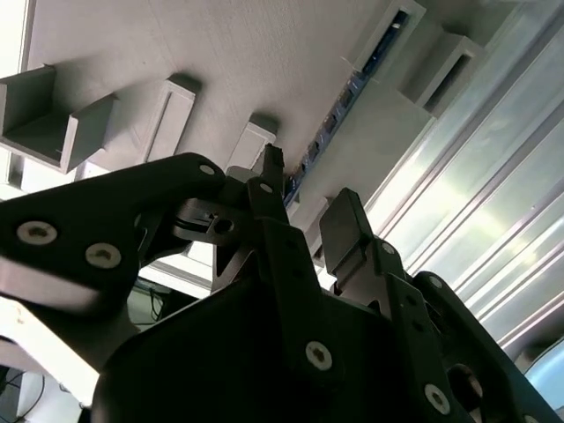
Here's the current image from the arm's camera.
Tell me the distance between the spot at pixel (325, 221) and the thin dark green memory stick seen at (341, 109).
Answer: 0.059 metres
Estimate the true distance between the spot at pixel (225, 170) and the spot at pixel (52, 289).
Answer: 0.150 metres
What's the camera depth reading for the spot at pixel (163, 206)?
Answer: 0.093 metres
Are the camera and the thin dark green memory stick seen at (341, 109) separated by more than 0.07 metres?
Answer: yep
How far is the spot at pixel (225, 170) from where the picture was taken?
Answer: 0.208 metres
